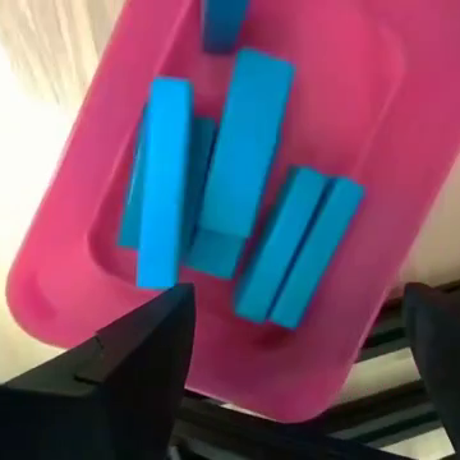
[request] How far is the pink-red tray located at (x=64, y=307) beyond where the jaws currently end, along the gripper axis (m)? Round it. Digits only.
[reply] 0.04
[request] Is the arm lined up on the pink-red tray located at (x=64, y=307), give or take 0.039 metres?
[reply] nope
